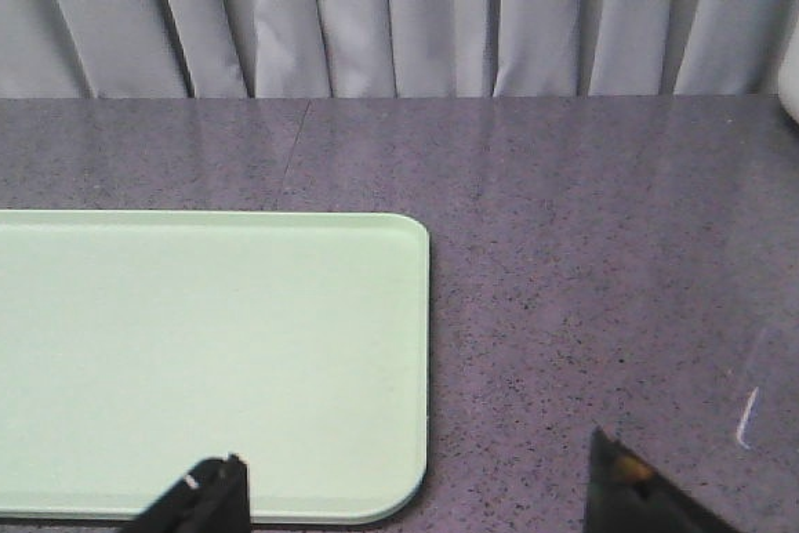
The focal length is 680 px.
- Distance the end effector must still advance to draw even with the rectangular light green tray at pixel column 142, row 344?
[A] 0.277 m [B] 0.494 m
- [A]
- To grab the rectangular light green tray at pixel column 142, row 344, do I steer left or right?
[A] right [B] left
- [B]
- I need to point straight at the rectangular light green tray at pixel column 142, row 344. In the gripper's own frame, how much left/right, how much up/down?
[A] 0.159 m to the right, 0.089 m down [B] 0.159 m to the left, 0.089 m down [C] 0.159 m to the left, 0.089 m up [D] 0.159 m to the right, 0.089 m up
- [B]
